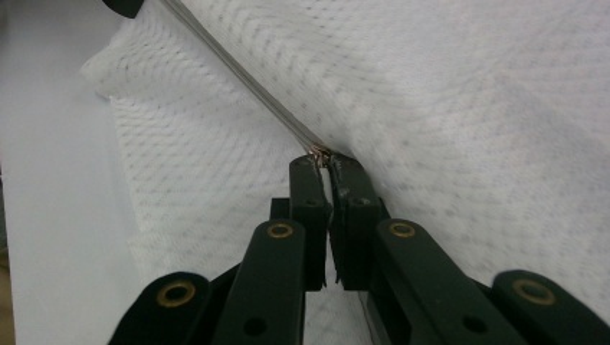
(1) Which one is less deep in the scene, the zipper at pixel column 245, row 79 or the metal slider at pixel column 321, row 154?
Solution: The metal slider is closest.
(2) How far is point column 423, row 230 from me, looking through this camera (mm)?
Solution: 71 millimeters from the camera.
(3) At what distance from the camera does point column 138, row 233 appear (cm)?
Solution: About 13.8 centimeters from the camera.
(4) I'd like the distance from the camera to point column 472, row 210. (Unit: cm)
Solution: Around 9.3 centimeters.
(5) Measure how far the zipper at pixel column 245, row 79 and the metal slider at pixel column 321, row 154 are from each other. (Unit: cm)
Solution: 5.0 centimeters or so.
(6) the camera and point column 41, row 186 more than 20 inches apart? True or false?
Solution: False.
